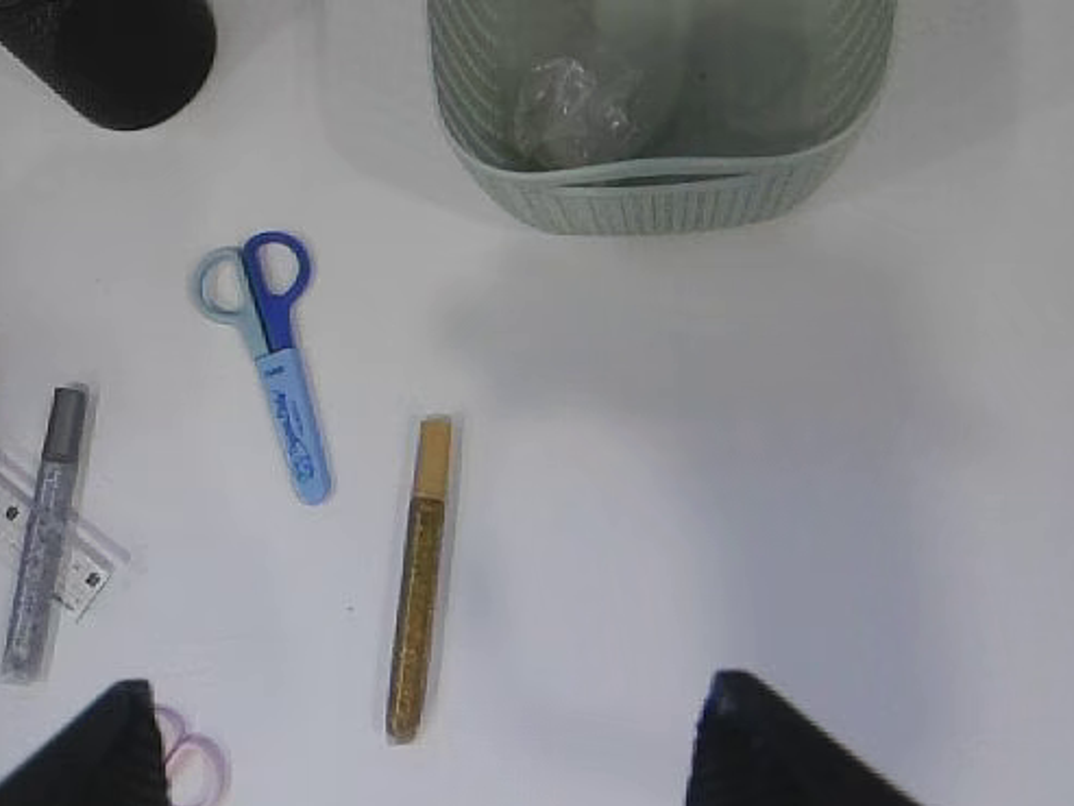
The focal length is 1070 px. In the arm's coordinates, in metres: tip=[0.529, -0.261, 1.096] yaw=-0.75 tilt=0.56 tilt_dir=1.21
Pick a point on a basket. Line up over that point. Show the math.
Basket: at (715, 173)
Spot straight below the gripper: (592, 612)
Offset right in the picture ≈ 0.048 m
Offset up in the picture ≈ 0.145 m
Picture right, in the arm's axes = (cos(yaw), sin(yaw)) = (cos(-0.75), sin(-0.75)) = (0.732, -0.682)
Picture up, in the arm's axes = (-sin(yaw), cos(yaw)) = (0.682, 0.732)
Move = offset right × picture right + offset up × picture up = 0.048 × (0.732, -0.682) + 0.145 × (0.682, 0.732) = (0.134, 0.073) m
Target = tip + move = (0.529, -0.261) + (0.134, 0.073) = (0.663, -0.188) m
Length of the move = √(0.134² + 0.073²) = 0.153 m
Lined up before the move (within 0.02 m)? 0.153 ≥ 0.02, so no
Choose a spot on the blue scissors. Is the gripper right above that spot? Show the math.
Blue scissors: at (260, 314)
Spot straight below the gripper: (592, 612)
Offset right in the picture ≈ -0.143 m
Offset up in the picture ≈ 0.130 m
Picture right, in the arm's axes = (cos(yaw), sin(yaw)) = (cos(-0.75), sin(-0.75)) = (0.732, -0.682)
Picture up, in the arm's axes = (-sin(yaw), cos(yaw)) = (0.682, 0.732)
Move = offset right × picture right + offset up × picture up = -0.143 × (0.732, -0.682) + 0.130 × (0.682, 0.732) = (-0.016, 0.193) m
Target = tip + move = (0.529, -0.261) + (-0.016, 0.193) = (0.513, -0.068) m
Length of the move = √((-0.016)² + 0.193²) = 0.194 m
Lined up (within 0.02 m)? 0.194 ≥ 0.02, so no
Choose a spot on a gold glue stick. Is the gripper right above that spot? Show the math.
Gold glue stick: at (434, 436)
Spot straight below the gripper: (592, 612)
Offset right in the picture ≈ -0.063 m
Offset up in the picture ≈ 0.072 m
Picture right, in the arm's axes = (cos(yaw), sin(yaw)) = (cos(-0.75), sin(-0.75)) = (0.732, -0.682)
Picture up, in the arm's axes = (-sin(yaw), cos(yaw)) = (0.682, 0.732)
Move = offset right × picture right + offset up × picture up = -0.063 × (0.732, -0.682) + 0.072 × (0.682, 0.732) = (0.003, 0.096) m
Target = tip + move = (0.529, -0.261) + (0.003, 0.096) = (0.532, -0.165) m
Length of the move = √(0.003² + 0.096²) = 0.096 m
Lined up (within 0.02 m)? 0.096 ≥ 0.02, so no
